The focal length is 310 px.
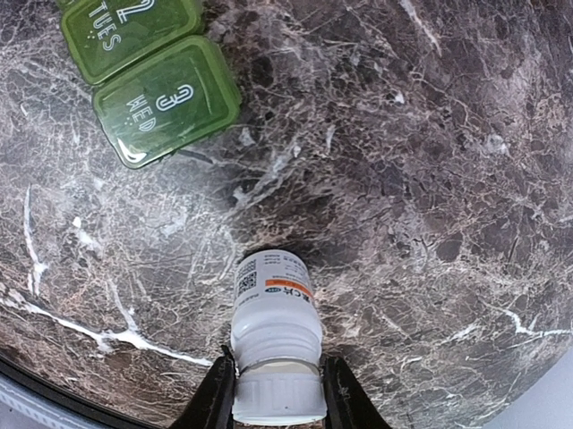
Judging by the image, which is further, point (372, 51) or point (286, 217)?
point (286, 217)

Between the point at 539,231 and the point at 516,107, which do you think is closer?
the point at 516,107

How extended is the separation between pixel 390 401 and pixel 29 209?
0.269m

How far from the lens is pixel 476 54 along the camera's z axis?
0.314 feet

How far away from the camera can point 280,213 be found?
12.3 centimetres

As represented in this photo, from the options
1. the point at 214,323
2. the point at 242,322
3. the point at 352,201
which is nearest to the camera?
the point at 242,322

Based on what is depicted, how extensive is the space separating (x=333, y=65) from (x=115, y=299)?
5.82 inches

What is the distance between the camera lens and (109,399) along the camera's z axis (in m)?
0.186

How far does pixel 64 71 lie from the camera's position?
0.301 ft

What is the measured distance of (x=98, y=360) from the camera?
16.4 cm

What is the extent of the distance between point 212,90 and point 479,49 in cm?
10.8

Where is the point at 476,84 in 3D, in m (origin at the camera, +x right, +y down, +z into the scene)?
(0.083, -0.054, 0.102)

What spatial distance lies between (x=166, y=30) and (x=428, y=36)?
0.092 metres

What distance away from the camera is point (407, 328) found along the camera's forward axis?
0.522ft

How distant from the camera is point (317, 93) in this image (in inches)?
4.07

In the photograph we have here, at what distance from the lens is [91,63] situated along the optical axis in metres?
0.072

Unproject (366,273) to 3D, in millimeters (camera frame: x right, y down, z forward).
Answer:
(42, 28, 139)
